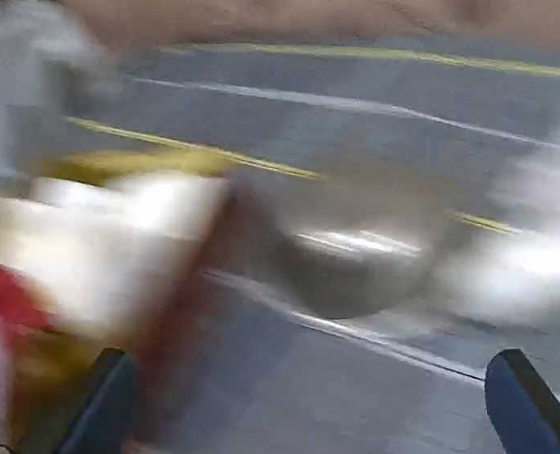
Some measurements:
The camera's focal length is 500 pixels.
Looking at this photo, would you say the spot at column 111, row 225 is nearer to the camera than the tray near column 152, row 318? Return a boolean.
False
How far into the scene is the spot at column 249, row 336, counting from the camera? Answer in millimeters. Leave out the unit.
260
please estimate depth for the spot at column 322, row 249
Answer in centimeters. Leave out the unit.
25.1
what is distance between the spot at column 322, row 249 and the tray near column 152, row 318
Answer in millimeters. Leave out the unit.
91
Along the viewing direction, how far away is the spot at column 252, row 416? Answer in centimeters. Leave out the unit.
22.1
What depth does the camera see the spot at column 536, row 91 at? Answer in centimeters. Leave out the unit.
39.2
